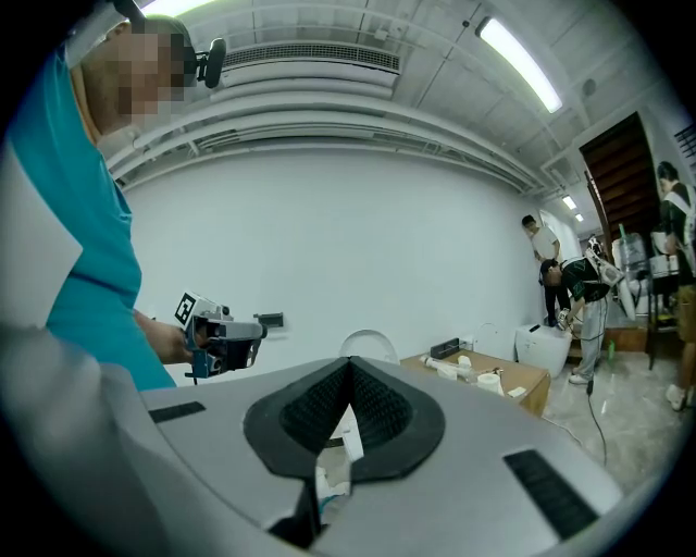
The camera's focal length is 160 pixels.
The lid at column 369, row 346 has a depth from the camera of 0.89 metres.
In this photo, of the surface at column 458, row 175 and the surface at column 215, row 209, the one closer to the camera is the surface at column 215, row 209.
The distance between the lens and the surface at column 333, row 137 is 1.28 metres.
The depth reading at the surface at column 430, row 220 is 1.38 metres.
